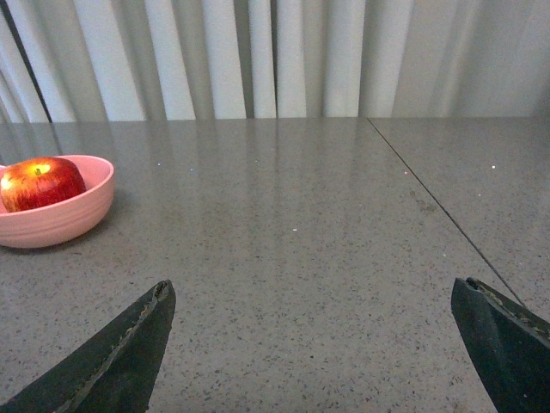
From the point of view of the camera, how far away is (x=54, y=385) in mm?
61

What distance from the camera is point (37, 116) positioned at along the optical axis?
720 millimetres

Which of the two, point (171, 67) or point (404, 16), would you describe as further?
point (171, 67)

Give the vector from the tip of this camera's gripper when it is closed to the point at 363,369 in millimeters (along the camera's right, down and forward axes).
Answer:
(48, 78, 114)

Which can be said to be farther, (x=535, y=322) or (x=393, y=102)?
(x=393, y=102)

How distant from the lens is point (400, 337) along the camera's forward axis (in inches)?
9.26

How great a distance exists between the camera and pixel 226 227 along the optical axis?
1.167 ft

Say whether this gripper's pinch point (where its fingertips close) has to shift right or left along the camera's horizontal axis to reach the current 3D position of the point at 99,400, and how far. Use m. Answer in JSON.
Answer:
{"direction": "left", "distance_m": 0.042}

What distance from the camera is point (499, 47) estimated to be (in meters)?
0.679

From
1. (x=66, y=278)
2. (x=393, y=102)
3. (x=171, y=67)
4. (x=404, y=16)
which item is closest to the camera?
(x=66, y=278)

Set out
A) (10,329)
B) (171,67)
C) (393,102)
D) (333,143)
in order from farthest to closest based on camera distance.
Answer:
(393,102), (171,67), (333,143), (10,329)

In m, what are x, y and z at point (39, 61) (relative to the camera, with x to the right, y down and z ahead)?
(-0.462, -0.292, 0.663)

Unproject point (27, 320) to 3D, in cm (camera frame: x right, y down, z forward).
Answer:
(-18.2, 8.1, 24.9)

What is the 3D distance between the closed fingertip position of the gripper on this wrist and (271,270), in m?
0.199

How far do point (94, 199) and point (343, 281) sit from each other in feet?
0.767

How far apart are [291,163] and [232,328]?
31.1 cm

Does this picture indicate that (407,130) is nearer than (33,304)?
No

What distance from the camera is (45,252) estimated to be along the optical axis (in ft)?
1.042

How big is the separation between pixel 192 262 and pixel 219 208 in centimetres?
9.8

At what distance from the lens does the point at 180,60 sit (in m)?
0.672

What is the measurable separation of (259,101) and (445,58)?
39.2cm

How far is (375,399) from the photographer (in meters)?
0.198

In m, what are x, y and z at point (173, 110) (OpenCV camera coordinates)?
(-0.216, -0.211, 0.721)

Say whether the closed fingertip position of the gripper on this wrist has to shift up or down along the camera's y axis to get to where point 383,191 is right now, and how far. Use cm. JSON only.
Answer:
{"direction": "up", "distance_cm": 4.6}

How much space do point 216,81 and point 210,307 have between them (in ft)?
1.815

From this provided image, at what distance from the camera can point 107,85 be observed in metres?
0.690

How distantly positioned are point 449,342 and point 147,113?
0.709 metres
